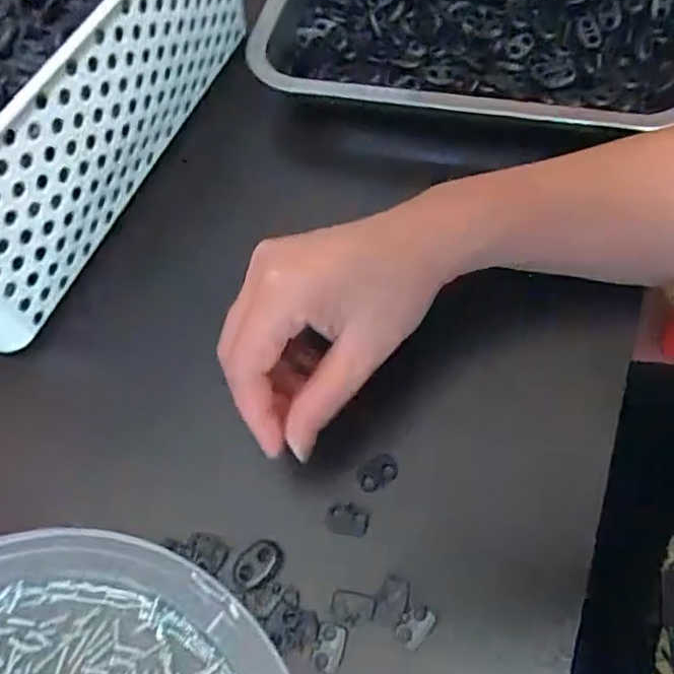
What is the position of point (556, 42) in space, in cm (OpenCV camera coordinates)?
(14.1, -18.9, 40.1)

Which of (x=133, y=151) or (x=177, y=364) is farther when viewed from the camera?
(x=177, y=364)

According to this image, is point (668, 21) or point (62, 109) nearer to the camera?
point (62, 109)

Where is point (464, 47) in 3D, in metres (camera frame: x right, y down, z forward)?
(0.085, -0.191, 0.419)

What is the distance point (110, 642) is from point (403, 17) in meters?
0.40

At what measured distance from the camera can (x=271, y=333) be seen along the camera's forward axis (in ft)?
0.85

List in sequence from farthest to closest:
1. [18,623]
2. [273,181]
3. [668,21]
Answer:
1. [273,181]
2. [668,21]
3. [18,623]

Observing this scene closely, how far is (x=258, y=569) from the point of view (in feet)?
0.96

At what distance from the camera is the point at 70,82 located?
1.035 ft

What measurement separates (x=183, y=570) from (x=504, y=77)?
1.077 feet

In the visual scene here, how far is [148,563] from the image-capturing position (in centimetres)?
29.4

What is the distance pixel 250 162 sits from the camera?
48.5 cm

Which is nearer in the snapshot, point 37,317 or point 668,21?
point 37,317

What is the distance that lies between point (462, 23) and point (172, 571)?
1.217 ft

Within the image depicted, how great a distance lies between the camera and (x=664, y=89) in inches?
14.34

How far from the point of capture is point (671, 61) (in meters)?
0.38

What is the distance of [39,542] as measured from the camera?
304mm

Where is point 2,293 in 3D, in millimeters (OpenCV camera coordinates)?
(-158, -22, 329)

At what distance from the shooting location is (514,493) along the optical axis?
15.09 inches

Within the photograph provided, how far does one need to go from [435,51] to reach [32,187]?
0.26 meters

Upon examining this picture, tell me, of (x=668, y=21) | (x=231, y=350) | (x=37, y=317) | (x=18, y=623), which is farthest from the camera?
(x=668, y=21)

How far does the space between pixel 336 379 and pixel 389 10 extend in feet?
0.94

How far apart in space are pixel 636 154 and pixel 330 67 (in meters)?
0.20
